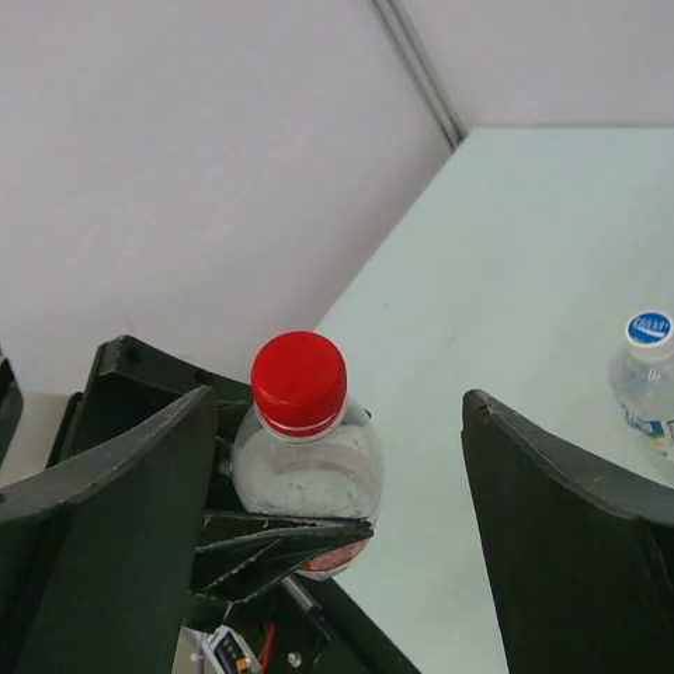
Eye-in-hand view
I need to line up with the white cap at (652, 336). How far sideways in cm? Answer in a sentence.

That's 20 centimetres right.

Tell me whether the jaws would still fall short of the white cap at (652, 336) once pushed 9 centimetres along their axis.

Yes.

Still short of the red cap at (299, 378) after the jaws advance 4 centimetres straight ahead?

No.

